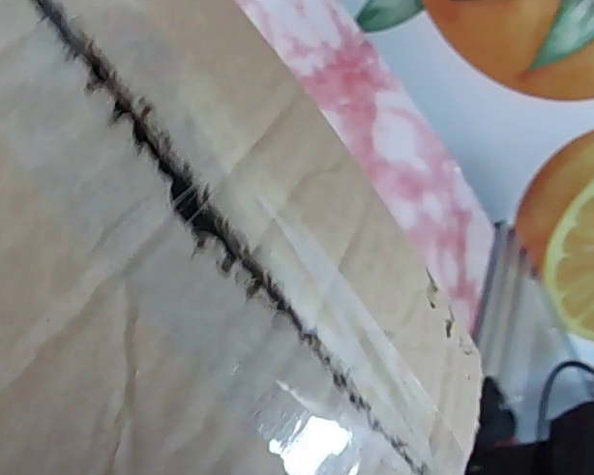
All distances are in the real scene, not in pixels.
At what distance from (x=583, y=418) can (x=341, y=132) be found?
275 mm

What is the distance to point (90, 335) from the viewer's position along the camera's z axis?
0.099 m

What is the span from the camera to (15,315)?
3.51 inches

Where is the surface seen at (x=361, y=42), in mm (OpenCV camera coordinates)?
(62, -175, 572)

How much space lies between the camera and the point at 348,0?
0.614 m

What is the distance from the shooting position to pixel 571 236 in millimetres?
678

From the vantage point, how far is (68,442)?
9.0cm

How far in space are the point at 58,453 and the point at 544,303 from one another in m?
0.704

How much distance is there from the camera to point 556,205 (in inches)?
26.09

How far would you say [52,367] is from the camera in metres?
0.092

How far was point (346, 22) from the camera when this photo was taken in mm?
564

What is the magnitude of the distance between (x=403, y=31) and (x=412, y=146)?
5.02 inches

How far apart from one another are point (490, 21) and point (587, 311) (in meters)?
0.364

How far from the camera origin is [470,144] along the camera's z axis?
0.661 m

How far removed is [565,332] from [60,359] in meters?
0.758

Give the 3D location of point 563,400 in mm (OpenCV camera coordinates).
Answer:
(312, 181, 682)

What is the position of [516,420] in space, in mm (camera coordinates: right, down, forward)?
(208, 164, 561)
